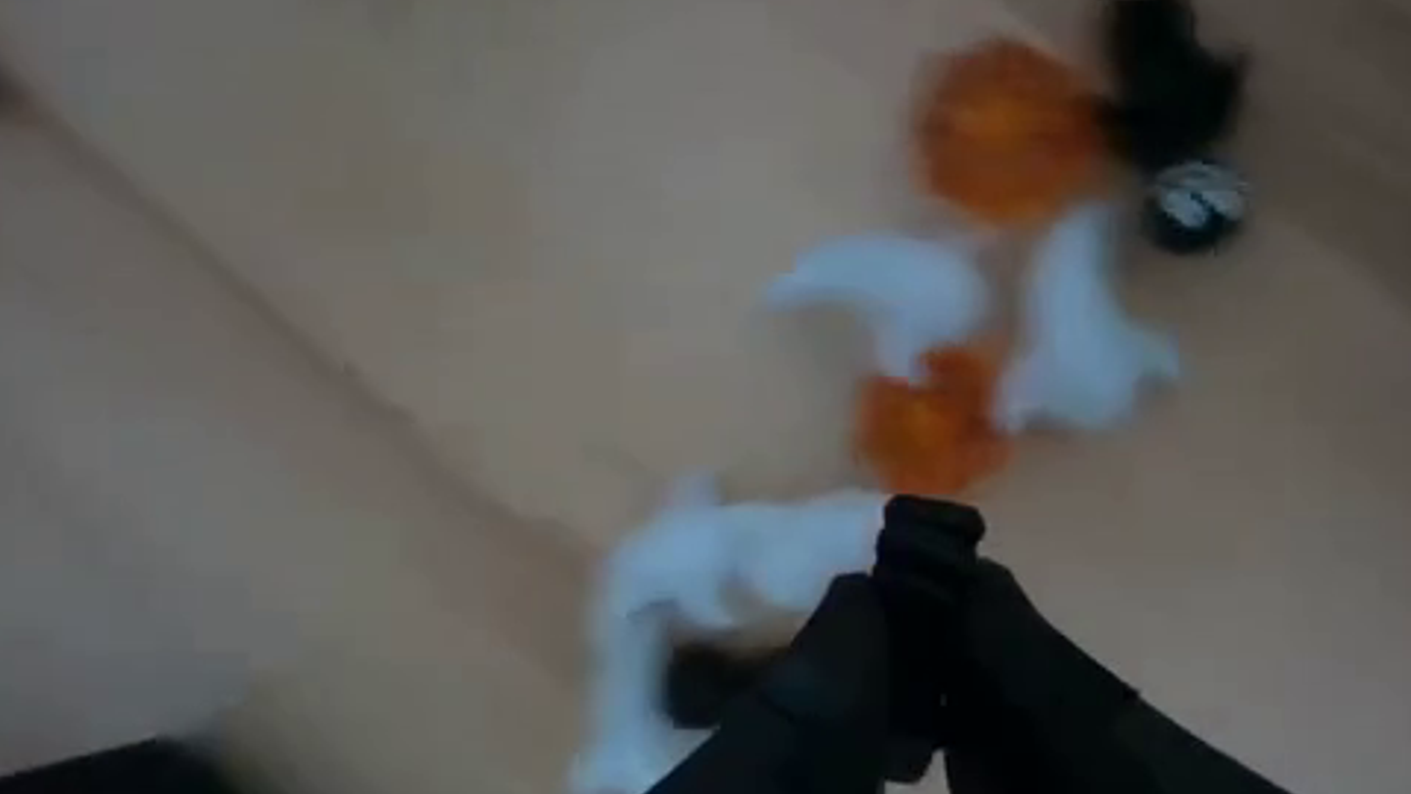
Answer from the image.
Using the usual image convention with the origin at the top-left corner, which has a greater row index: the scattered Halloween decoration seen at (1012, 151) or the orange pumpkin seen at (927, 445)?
the orange pumpkin

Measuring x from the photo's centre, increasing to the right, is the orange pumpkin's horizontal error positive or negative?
positive

